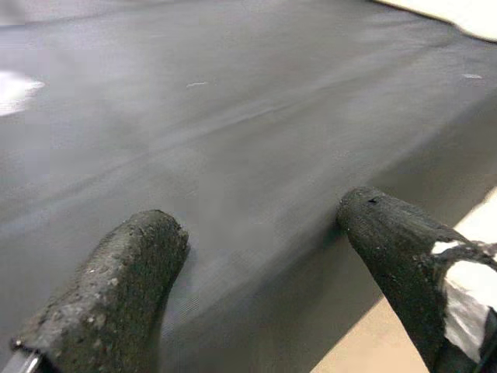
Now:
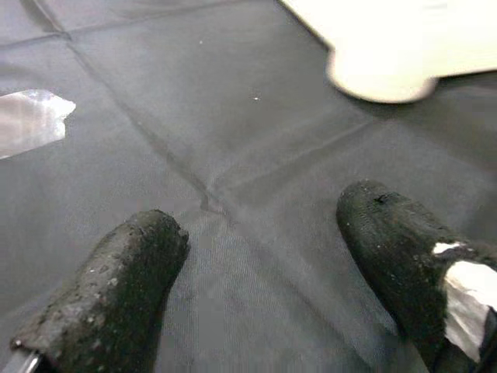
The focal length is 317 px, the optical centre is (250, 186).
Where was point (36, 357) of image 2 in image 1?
on the gripper
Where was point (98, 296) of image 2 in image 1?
on the gripper
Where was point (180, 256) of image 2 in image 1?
on the gripper
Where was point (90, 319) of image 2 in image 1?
on the gripper
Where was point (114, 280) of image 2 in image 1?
on the gripper
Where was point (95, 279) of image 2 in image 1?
on the gripper
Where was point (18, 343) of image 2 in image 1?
on the gripper
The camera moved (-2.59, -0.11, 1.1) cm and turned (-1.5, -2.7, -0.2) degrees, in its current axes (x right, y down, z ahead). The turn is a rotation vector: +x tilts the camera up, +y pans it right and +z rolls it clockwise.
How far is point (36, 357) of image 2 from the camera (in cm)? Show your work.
In image 1: it moves with the camera, so can't triangulate
Depth by eye ≈ 5.0 cm
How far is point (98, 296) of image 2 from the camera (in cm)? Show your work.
In image 1: it moves with the camera, so can't triangulate
Depth by eye ≈ 6.0 cm
